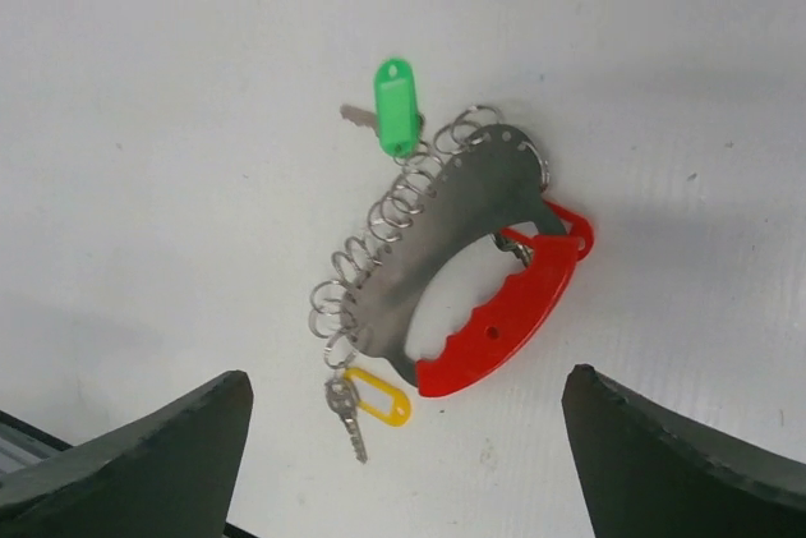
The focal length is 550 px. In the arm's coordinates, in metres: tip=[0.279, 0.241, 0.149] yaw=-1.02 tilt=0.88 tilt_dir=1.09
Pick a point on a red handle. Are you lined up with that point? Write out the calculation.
Red handle: pixel (506, 313)
Spot straight below the gripper: (550, 314)
Offset right in the image ≈ -0.022 m
Offset up in the image ≈ -0.002 m
Image right, in the arm's axes = (cos(yaw), sin(yaw)) = (cos(-1.02), sin(-1.02)) = (0.523, -0.852)
Image up, in the arm's axes = (-sin(yaw), cos(yaw)) = (0.852, 0.523)
Move = offset right · image right + offset up · image up = -0.022 · (0.523, -0.852) + (-0.002) · (0.852, 0.523) = (-0.013, 0.018) m
New position = tip + move = (0.279, 0.241) + (-0.013, 0.018) = (0.266, 0.259) m
Distance to move = √((-0.013)² + 0.018²) = 0.022 m
Lined up (within 0.02 m)? 0.022 ≥ 0.02, so no
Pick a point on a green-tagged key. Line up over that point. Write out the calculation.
Green-tagged key: pixel (394, 90)
Spot straight below the gripper: (550, 314)
Offset right in the image ≈ -0.085 m
Offset up in the image ≈ 0.108 m
Image right, in the arm's axes = (cos(yaw), sin(yaw)) = (cos(-1.02), sin(-1.02)) = (0.523, -0.852)
Image up, in the arm's axes = (-sin(yaw), cos(yaw)) = (0.852, 0.523)
Move = offset right · image right + offset up · image up = -0.085 · (0.523, -0.852) + 0.108 · (0.852, 0.523) = (0.048, 0.129) m
New position = tip + move = (0.279, 0.241) + (0.048, 0.129) = (0.327, 0.370) m
Distance to move = √(0.048² + 0.129²) = 0.138 m
Lined up before moving (within 0.02 m)? 0.138 ≥ 0.02, so no
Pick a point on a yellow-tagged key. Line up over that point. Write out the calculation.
Yellow-tagged key: pixel (377, 399)
Spot straight below the gripper: (550, 314)
Offset right in the image ≈ -0.102 m
Offset up in the image ≈ -0.059 m
Image right, in the arm's axes = (cos(yaw), sin(yaw)) = (cos(-1.02), sin(-1.02)) = (0.523, -0.852)
Image up, in the arm's axes = (-sin(yaw), cos(yaw)) = (0.852, 0.523)
Move = offset right · image right + offset up · image up = -0.102 · (0.523, -0.852) + (-0.059) · (0.852, 0.523) = (-0.104, 0.056) m
New position = tip + move = (0.279, 0.241) + (-0.104, 0.056) = (0.175, 0.297) m
Distance to move = √((-0.104)² + 0.056²) = 0.118 m
Lined up before moving (within 0.02 m)? 0.118 ≥ 0.02, so no
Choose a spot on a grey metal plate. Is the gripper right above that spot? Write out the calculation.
Grey metal plate: pixel (445, 242)
Spot straight below the gripper: (550, 314)
Offset right in the image ≈ -0.057 m
Offset up in the image ≈ 0.031 m
Image right, in the arm's axes = (cos(yaw), sin(yaw)) = (cos(-1.02), sin(-1.02)) = (0.523, -0.852)
Image up, in the arm's axes = (-sin(yaw), cos(yaw)) = (0.852, 0.523)
Move = offset right · image right + offset up · image up = -0.057 · (0.523, -0.852) + 0.031 · (0.852, 0.523) = (-0.003, 0.065) m
New position = tip + move = (0.279, 0.241) + (-0.003, 0.065) = (0.276, 0.306) m
Distance to move = √((-0.003)² + 0.065²) = 0.065 m
Lined up (within 0.02 m)? 0.065 ≥ 0.02, so no
